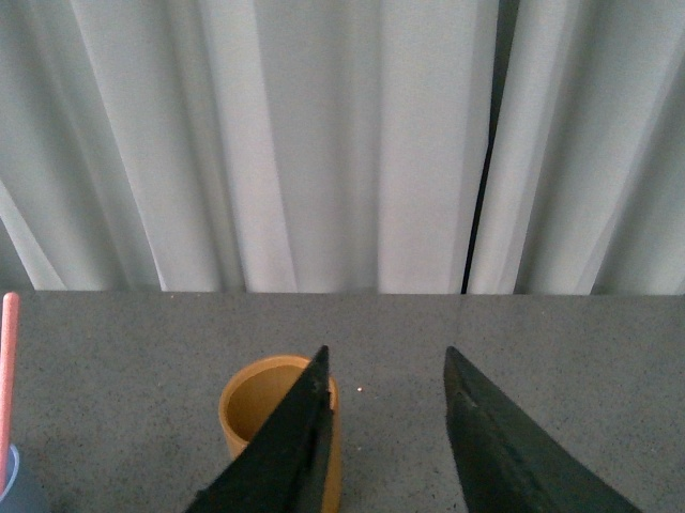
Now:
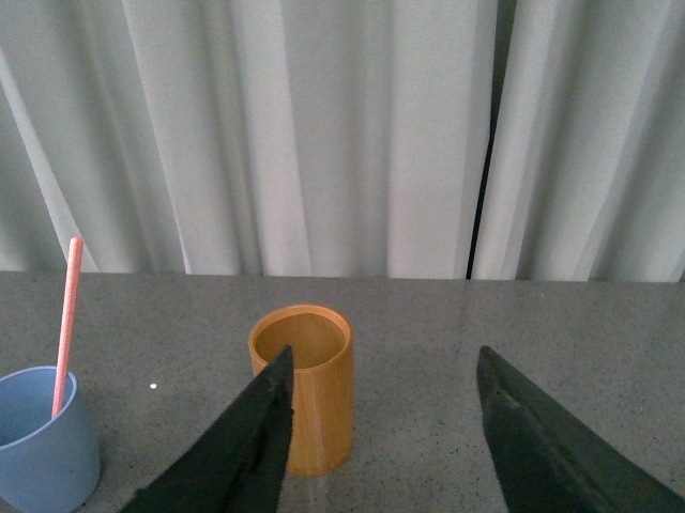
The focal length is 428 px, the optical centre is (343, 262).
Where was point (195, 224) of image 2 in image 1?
[168, 240]
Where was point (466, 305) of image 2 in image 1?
[462, 325]
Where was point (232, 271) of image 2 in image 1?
[212, 287]
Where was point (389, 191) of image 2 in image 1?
[378, 204]
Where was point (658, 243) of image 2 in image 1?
[665, 254]
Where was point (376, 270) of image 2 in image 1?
[366, 285]
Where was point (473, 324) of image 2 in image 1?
[470, 348]
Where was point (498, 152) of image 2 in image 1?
[497, 161]
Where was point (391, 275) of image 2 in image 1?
[382, 290]
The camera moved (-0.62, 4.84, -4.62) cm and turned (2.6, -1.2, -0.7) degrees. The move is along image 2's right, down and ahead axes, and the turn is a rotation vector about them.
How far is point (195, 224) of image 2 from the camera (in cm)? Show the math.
Same point in image 1: (168, 240)
Lens distortion: small
Corrected for the turn = (168, 240) rotated by (-2.6, 1.2, 0.7) degrees = (179, 257)
Parallax in y = 257 - 224 = 33 px
Pixels from centre = 257 - 262 = -5 px
Depth = (focal length × move down - pixels from centre × move ahead) / parallax = (428 × 4.84 - (-5) × (-4.62)) / 33 = (2071.52 - 23.1) / 33 = 2048.42 / 33 = 62.1 cm
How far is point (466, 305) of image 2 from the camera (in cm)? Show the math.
Same point in image 1: (462, 325)
Lens distortion: small
Corrected for the turn = (462, 325) rotated by (-2.6, 1.2, 0.7) degrees = (472, 347)
Parallax in y = 347 - 305 = 42 px
Pixels from centre = 347 - 262 = 85 px
Depth = (focal length × move down - pixels from centre × move ahead) / parallax = (428 × 4.84 - 85 × (-4.62)) / 42 = (2071.52 - (-392.7)) / 42 = 2464.22 / 42 = 58.7 cm
